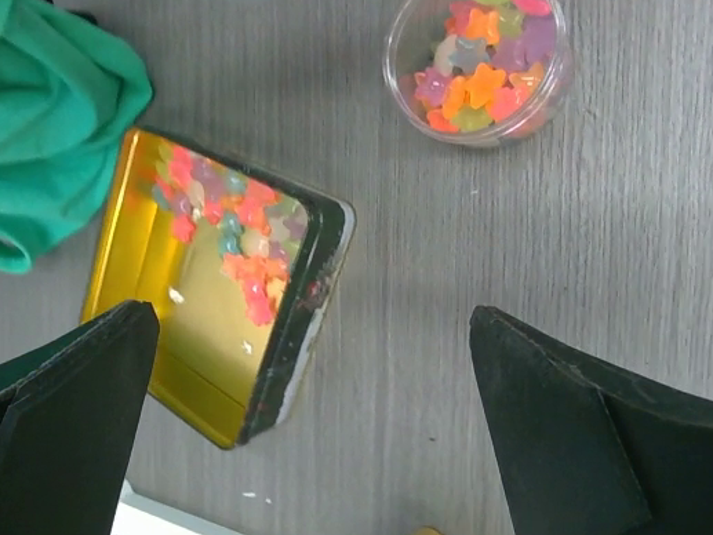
Measured from the camera, the point at [65, 222] is 45.5 cm away.
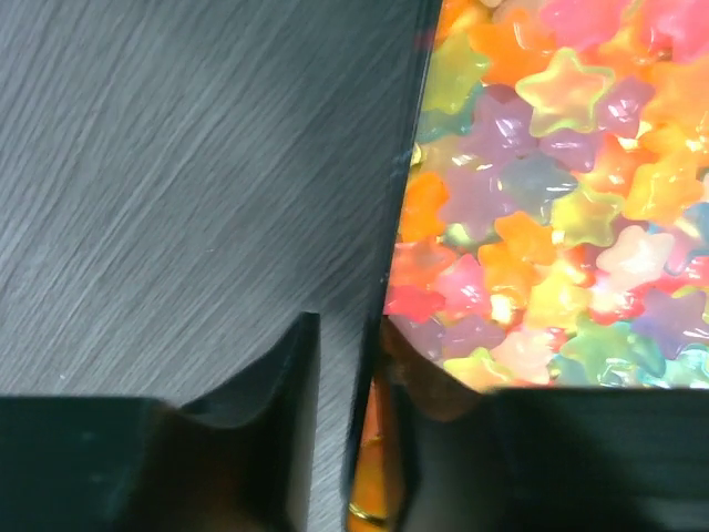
Measured from the camera, the point at [593, 44] is 10.9 cm away.
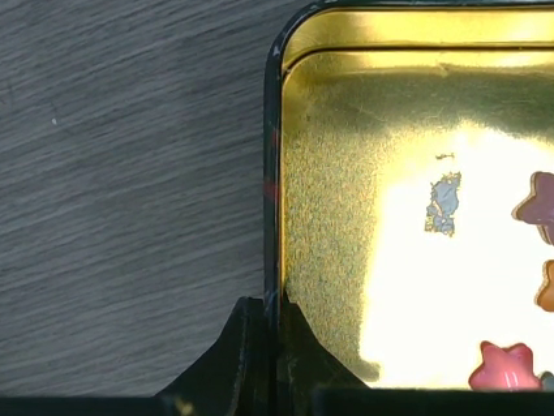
Measured from the camera, the point at [253, 326] is 11.6 cm away.
